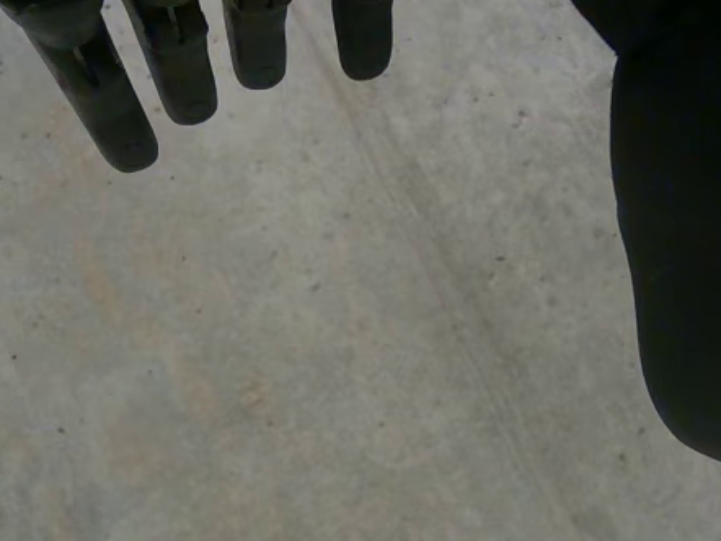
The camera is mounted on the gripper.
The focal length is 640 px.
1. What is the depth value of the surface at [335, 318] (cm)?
Depth: 72.3 cm.
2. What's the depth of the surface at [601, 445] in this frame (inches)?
Depth: 28.3 in.
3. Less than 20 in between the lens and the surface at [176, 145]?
No.
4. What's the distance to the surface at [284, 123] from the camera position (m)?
About 0.761 m.
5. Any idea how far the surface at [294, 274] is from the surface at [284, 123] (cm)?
Looks like 17.9 cm.
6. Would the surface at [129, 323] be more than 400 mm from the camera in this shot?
Yes.
